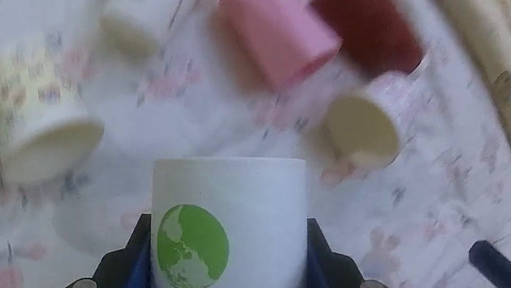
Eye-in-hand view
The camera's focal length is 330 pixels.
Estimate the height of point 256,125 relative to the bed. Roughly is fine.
0.00 m
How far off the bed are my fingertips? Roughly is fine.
0.10 m
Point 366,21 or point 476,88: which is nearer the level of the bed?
Point 476,88
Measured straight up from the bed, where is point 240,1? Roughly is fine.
0.03 m
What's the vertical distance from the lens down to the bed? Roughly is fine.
0.22 m
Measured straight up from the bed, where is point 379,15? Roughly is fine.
0.06 m
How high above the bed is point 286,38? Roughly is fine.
0.05 m
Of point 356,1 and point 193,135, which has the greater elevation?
Point 356,1
